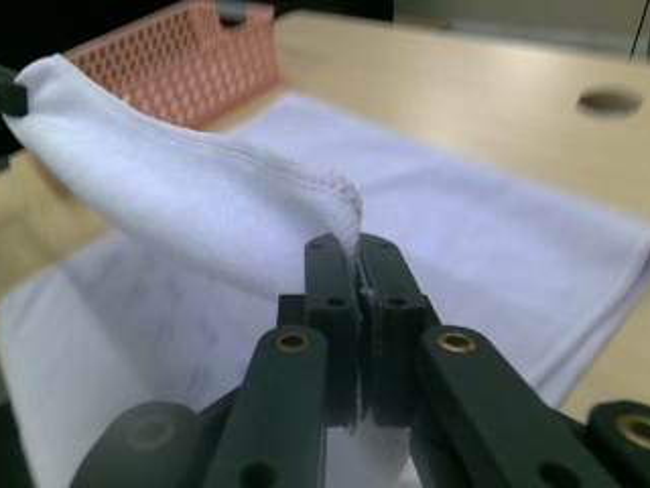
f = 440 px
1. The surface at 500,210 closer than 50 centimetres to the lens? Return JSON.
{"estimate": true}
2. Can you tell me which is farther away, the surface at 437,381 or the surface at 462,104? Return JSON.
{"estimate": "surface at 462,104"}
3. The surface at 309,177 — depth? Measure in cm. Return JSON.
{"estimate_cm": 11.9}
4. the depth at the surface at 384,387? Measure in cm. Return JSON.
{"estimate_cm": 7.8}
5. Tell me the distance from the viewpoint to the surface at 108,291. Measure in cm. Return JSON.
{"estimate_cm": 34.9}
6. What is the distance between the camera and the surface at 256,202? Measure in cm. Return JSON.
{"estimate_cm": 13.1}
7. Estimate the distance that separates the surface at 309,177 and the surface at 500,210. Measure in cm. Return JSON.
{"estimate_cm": 25.4}
